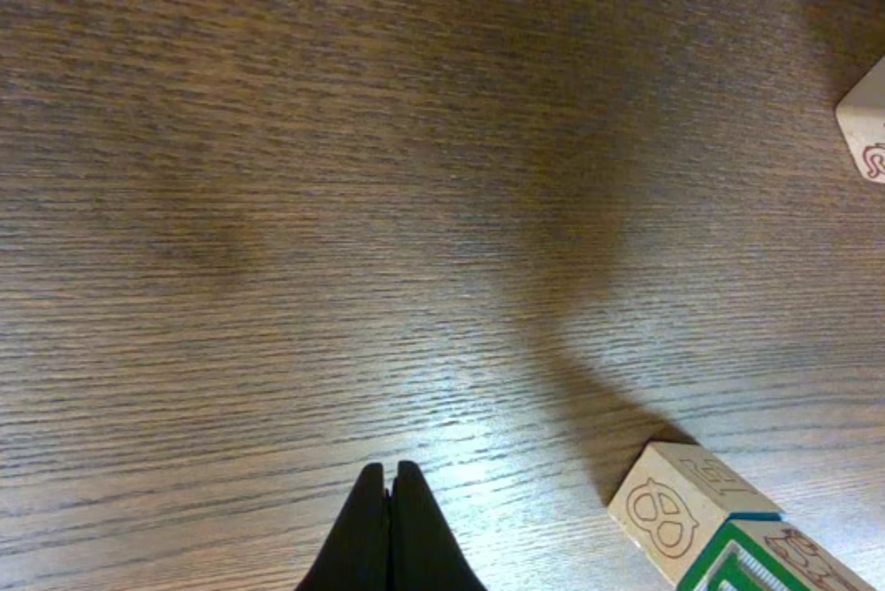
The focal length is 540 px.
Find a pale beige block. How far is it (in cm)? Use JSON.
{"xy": [681, 493], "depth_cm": 16.3}
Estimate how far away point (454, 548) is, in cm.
6.5
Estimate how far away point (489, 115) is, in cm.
11.2
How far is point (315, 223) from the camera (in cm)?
11.1
